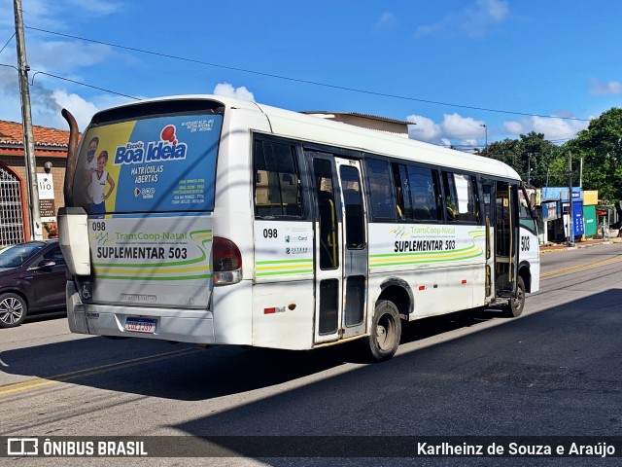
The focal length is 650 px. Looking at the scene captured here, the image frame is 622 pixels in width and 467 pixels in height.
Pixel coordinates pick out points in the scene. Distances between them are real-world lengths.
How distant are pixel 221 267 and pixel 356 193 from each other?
94.6 inches

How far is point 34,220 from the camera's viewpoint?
714 inches

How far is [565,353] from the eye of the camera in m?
8.83

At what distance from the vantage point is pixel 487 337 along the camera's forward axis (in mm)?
10320

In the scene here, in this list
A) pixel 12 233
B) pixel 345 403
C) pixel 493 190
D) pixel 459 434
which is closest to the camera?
pixel 459 434

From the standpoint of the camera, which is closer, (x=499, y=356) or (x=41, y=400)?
(x=41, y=400)

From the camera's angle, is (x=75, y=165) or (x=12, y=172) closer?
(x=75, y=165)

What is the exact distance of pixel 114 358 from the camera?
886cm

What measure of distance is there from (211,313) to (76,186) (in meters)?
2.43

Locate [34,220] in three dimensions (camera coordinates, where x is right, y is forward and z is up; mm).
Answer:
(-7743, 18141, 367)

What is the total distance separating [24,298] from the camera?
12.8 metres

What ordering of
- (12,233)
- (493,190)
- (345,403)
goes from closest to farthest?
(345,403) < (493,190) < (12,233)

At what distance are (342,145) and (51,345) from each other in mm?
5649

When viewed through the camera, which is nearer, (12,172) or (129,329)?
(129,329)

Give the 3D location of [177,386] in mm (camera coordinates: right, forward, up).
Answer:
(-1507, 7305, -1726)

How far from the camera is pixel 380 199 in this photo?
8.44m

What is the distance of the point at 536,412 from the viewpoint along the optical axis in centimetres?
615

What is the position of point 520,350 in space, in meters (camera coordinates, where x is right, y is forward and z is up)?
(2.94, 9.10, -1.65)

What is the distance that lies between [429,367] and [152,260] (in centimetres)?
371

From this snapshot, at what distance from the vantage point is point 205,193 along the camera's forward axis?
6.31 metres

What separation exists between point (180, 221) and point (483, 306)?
6900mm

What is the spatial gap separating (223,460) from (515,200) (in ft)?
29.8

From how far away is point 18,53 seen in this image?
18391 millimetres
